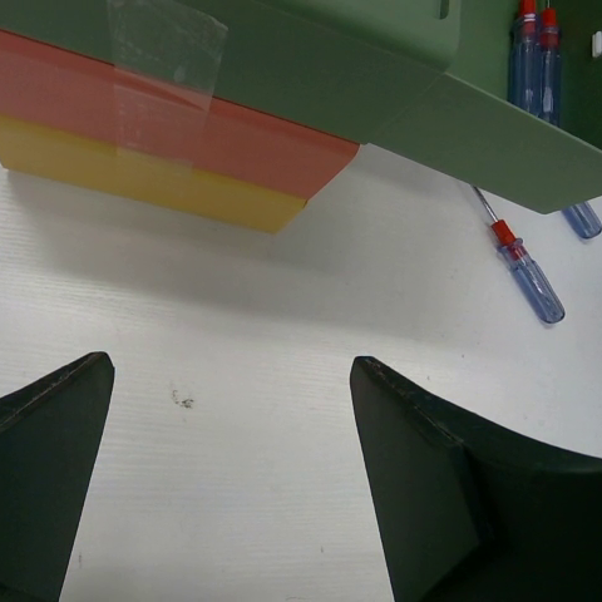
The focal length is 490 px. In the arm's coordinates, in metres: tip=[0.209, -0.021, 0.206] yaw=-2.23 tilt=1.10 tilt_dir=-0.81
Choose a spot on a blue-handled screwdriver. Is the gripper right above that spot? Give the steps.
Blue-handled screwdriver: at (537, 289)
Going straight down, the gripper lands at: (162, 387)
Offset right in the picture ≈ 0.318 m
Offset up in the picture ≈ 0.089 m
Picture right, in the arm's axes = (cos(yaw), sin(yaw)) = (cos(-2.23), sin(-2.23)) = (-0.612, -0.790)
Picture up, in the arm's axes = (-sin(yaw), cos(yaw)) = (0.790, -0.612)
Move = offset right * picture right + offset up * picture up = 0.318 * (-0.612, -0.790) + 0.089 * (0.790, -0.612) = (-0.124, -0.306) m
New position = tip + move = (0.209, -0.021) + (-0.124, -0.306) = (0.085, -0.327) m
Length of the move = sqrt((-0.124)^2 + (-0.306)^2) = 0.330 m
Lined up (within 0.02 m)? 0.330 >= 0.02, so no
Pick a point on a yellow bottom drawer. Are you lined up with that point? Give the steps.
Yellow bottom drawer: at (33, 149)
Going straight down, the gripper lands at: (162, 387)
Offset right in the picture ≈ -0.088 m
Offset up in the picture ≈ 0.134 m
Picture right, in the arm's axes = (cos(yaw), sin(yaw)) = (cos(-2.23), sin(-2.23)) = (-0.612, -0.790)
Picture up, in the arm's axes = (-sin(yaw), cos(yaw)) = (0.790, -0.612)
Move = offset right * picture right + offset up * picture up = -0.088 * (-0.612, -0.790) + 0.134 * (0.790, -0.612) = (0.160, -0.012) m
New position = tip + move = (0.209, -0.021) + (0.160, -0.012) = (0.369, -0.033) m
Length of the move = sqrt(0.160^2 + (-0.012)^2) = 0.160 m
Lined up (within 0.02 m)? 0.160 >= 0.02, so no
